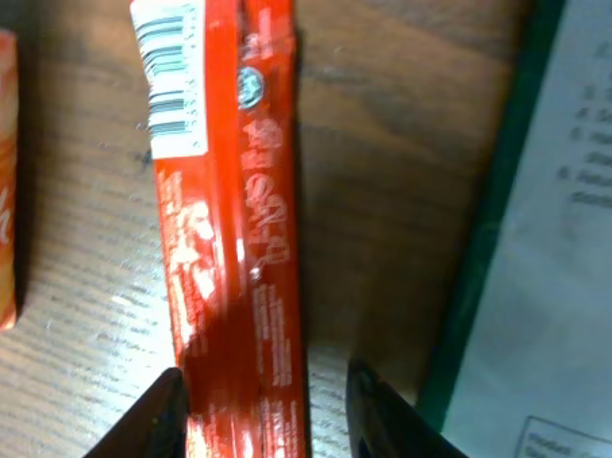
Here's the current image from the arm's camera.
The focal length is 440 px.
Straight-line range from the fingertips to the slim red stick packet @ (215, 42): seven centimetres.
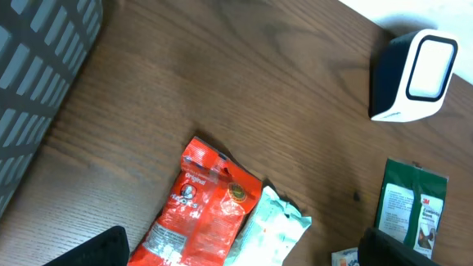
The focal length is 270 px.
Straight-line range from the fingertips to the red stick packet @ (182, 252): twenty-three centimetres.
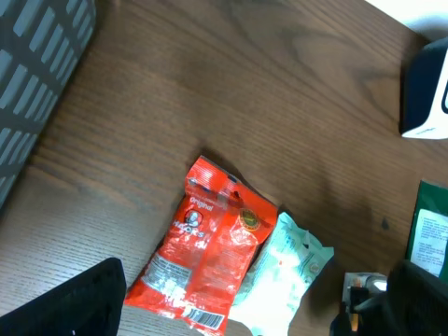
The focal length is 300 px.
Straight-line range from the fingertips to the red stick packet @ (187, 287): twenty-three centimetres.
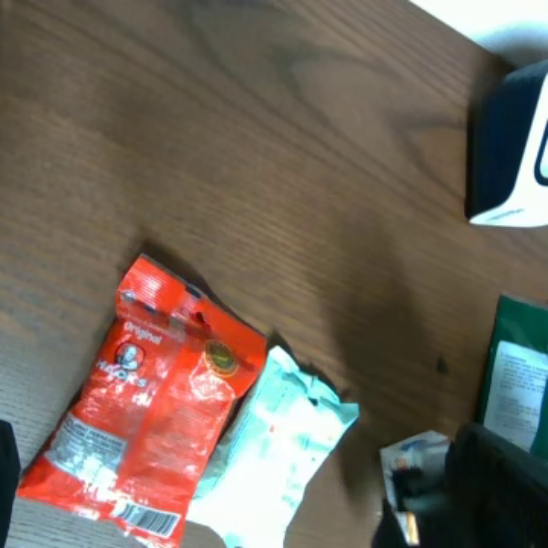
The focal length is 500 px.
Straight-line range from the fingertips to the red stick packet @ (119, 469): twenty-three centimetres.
